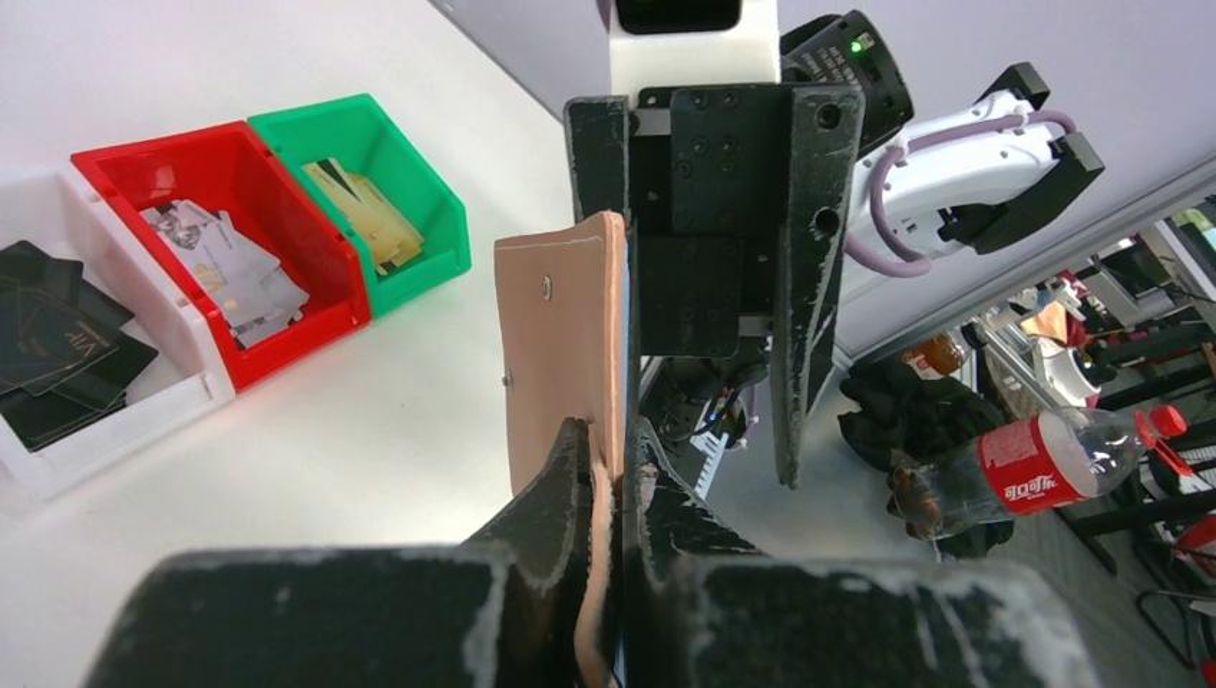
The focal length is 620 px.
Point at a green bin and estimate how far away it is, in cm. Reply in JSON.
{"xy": [343, 129], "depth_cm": 56.3}
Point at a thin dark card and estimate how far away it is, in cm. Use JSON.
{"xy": [95, 387], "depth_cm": 39.9}
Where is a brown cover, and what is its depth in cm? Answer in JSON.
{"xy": [559, 268], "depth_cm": 15.9}
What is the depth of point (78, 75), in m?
0.510
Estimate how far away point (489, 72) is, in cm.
81.4
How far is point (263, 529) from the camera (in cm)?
43.3
